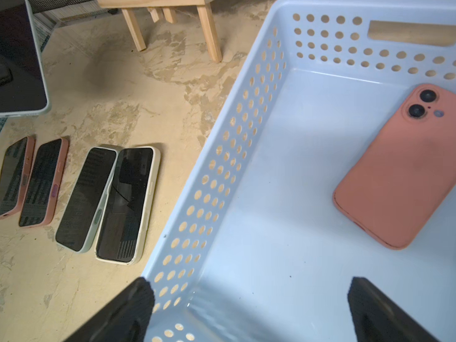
Q1. What is the current distance between the fingertips and the storage box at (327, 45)? Use cm.
A1. 24.1 centimeters

Q2. Would a move to the left bring the gripper in line with the phone? Write 1 for yes and 0 for no.
A2. 0

Q3. Estimate depth: the phone. Use cm.
A3. 19.8 centimeters

